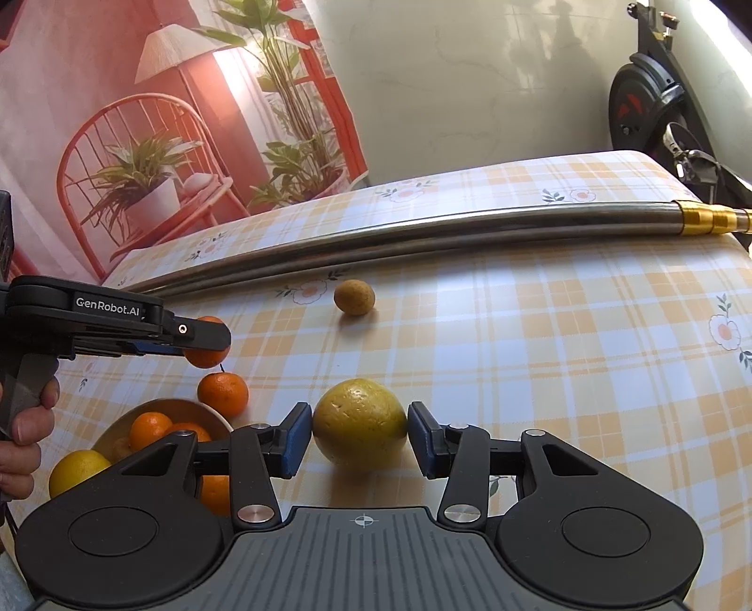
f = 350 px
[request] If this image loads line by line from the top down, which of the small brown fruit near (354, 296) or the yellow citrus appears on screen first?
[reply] The small brown fruit.
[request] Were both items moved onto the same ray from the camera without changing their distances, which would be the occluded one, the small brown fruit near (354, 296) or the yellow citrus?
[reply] The small brown fruit.
